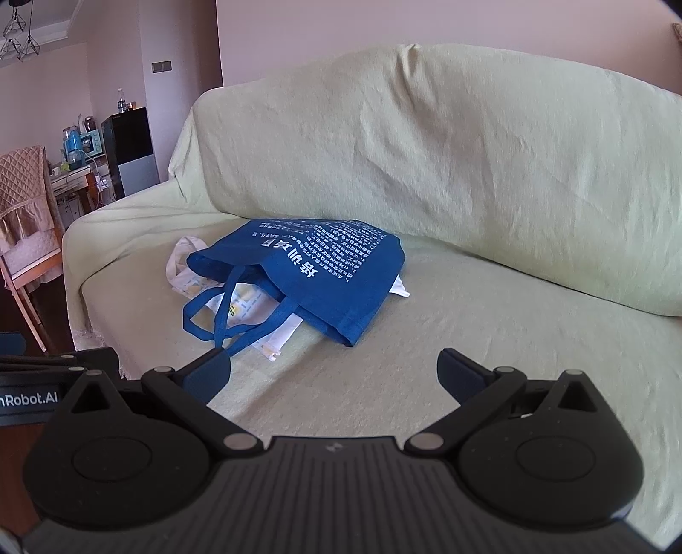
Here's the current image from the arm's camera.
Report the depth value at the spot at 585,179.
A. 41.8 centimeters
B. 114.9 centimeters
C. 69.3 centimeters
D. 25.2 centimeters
A. 41.8 centimeters
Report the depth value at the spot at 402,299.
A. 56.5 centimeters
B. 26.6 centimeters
A. 56.5 centimeters
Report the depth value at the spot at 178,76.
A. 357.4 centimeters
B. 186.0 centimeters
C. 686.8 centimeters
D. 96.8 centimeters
B. 186.0 centimeters
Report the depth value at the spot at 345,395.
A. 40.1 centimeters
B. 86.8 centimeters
A. 40.1 centimeters
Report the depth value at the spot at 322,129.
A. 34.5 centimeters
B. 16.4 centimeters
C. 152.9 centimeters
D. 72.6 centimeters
D. 72.6 centimeters
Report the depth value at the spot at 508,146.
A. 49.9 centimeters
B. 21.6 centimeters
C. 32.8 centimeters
A. 49.9 centimeters
